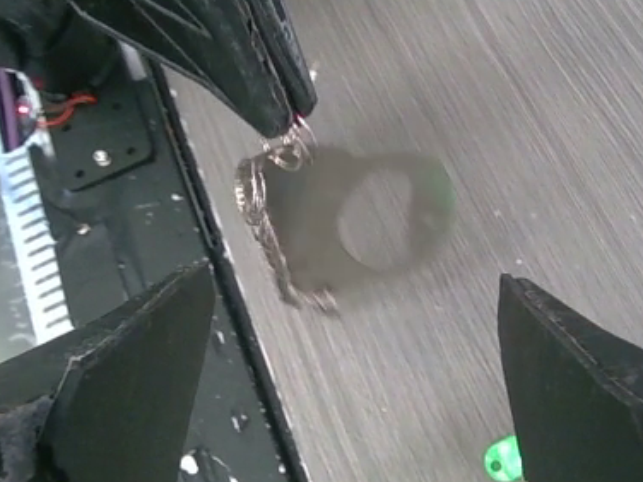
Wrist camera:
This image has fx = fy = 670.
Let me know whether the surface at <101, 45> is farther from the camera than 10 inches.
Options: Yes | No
Yes
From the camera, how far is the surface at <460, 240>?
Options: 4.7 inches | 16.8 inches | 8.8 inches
16.8 inches
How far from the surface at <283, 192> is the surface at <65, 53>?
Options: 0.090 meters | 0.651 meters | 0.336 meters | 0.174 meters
0.174 meters
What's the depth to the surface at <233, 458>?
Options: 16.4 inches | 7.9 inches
16.4 inches
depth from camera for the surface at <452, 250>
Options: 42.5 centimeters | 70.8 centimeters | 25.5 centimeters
42.5 centimeters
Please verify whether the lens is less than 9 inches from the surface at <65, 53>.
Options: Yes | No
No
